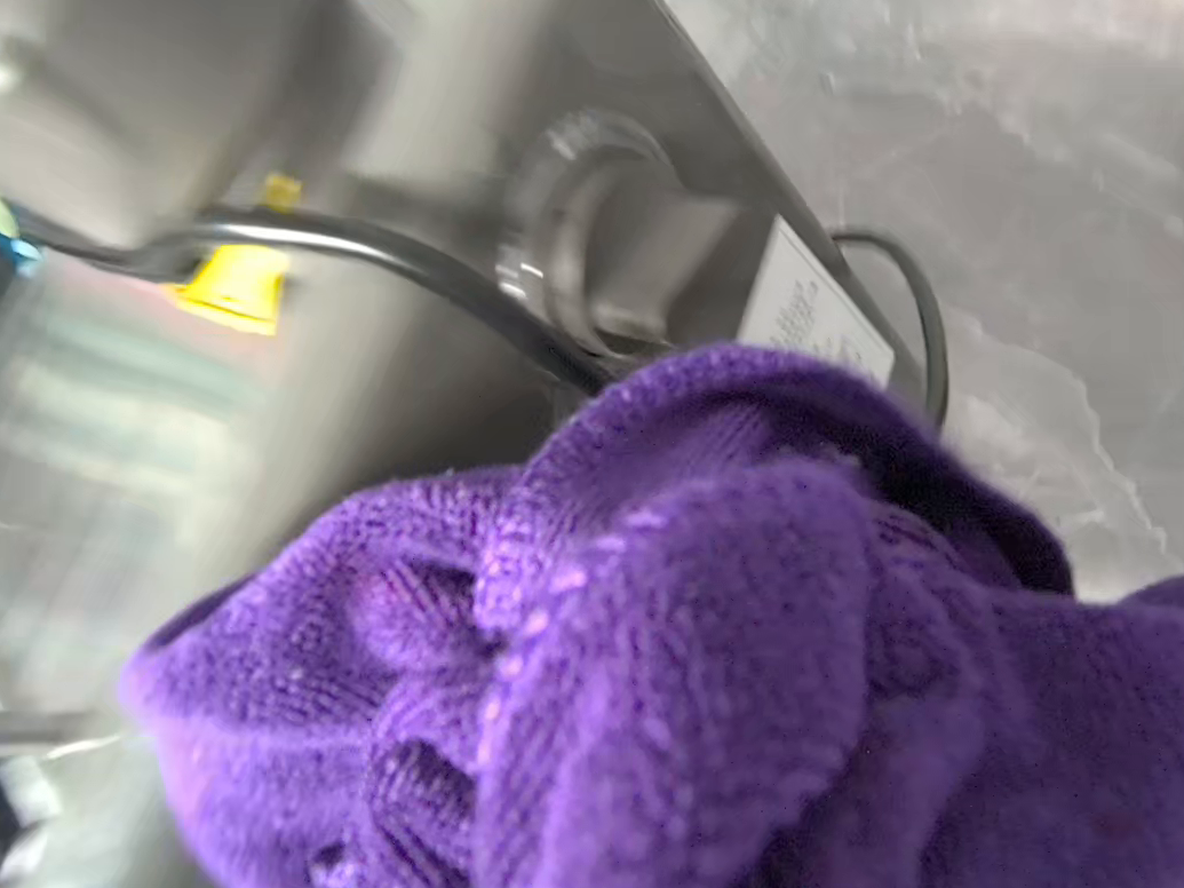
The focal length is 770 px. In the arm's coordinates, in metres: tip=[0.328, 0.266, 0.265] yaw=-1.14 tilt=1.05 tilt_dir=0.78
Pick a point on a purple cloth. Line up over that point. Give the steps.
Purple cloth: at (743, 744)
Spot straight below the gripper: (1025, 808)
Offset right in the image ~ 0.027 m, ignoring height (the point only appears left of the landing spot because of the viewpoint)
Offset up in the image ~ 0.003 m
Image right, in the arm's axes = (cos(yaw), sin(yaw)) = (cos(-1.14), sin(-1.14)) = (0.418, -0.909)
Image up, in the arm's axes = (-sin(yaw), cos(yaw)) = (0.909, 0.418)
Move = offset right * image right + offset up * image up = 0.027 * (0.418, -0.909) + 0.003 * (0.909, 0.418) = (0.014, -0.023) m
Goal = tip + move = (0.328, 0.266) + (0.014, -0.023) = (0.342, 0.243) m
Distance to move = sqrt(0.014**2 + (-0.023)**2) = 0.027 m
Already lined up (within 0.02 m)? 0.027 >= 0.02, so no
